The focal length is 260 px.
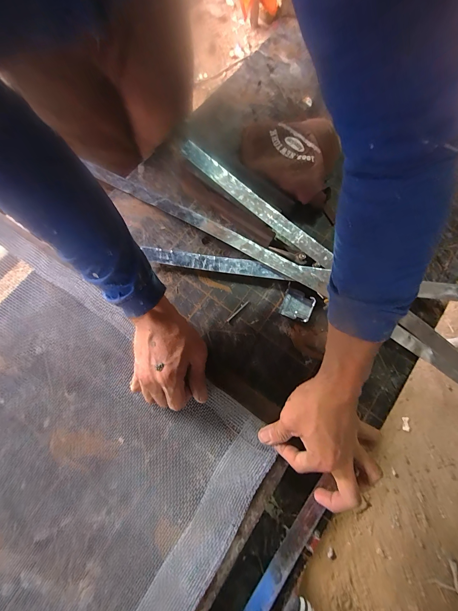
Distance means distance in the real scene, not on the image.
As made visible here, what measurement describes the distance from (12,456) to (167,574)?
26.3cm

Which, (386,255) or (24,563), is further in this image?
(24,563)

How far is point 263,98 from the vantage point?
1.862 ft

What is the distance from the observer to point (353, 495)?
30.4 centimetres

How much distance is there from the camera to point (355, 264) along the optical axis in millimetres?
250

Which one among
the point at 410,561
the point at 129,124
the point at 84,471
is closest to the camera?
the point at 84,471

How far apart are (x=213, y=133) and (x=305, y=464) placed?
595 mm

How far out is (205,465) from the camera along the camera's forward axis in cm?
37.4

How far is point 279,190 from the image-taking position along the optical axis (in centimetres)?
47.4

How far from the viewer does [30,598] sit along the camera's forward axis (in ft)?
1.098

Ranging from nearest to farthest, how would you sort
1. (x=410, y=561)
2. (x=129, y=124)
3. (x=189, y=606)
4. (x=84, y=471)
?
(x=189, y=606) < (x=84, y=471) < (x=129, y=124) < (x=410, y=561)

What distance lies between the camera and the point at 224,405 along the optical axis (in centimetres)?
38.7

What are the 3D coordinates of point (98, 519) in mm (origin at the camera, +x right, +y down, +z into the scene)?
(-177, 291, 360)

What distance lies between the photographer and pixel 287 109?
55.9 centimetres

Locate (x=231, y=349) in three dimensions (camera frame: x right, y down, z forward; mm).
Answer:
(4, 71, 428)

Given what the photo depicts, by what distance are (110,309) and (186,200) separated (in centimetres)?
24.5

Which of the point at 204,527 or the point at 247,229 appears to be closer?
the point at 204,527

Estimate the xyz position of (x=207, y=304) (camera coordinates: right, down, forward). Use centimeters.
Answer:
(-3.7, -0.3, 44.6)

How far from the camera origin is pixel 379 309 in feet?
0.814

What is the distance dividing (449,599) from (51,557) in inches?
47.36

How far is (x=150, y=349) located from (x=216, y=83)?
1829mm

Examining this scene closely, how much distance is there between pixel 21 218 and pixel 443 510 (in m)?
1.417
